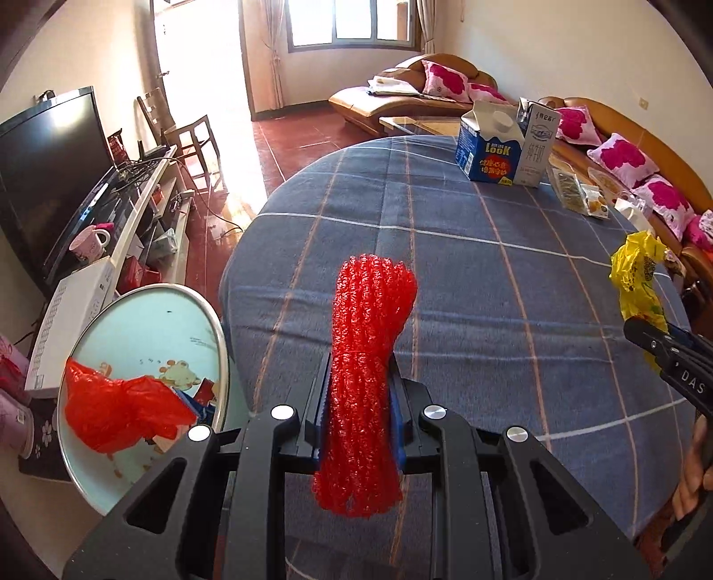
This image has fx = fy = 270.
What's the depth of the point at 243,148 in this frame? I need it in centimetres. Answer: Around 212.9 centimetres.
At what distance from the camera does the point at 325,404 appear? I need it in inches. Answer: 3.3 inches or so.
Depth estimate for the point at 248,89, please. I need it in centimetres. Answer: I'd estimate 244.2 centimetres.
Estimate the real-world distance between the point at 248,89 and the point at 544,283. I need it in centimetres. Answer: About 361.1 centimetres apart.
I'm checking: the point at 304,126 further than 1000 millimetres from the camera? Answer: yes
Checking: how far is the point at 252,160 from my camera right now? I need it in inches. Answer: It's about 74.8 inches away.
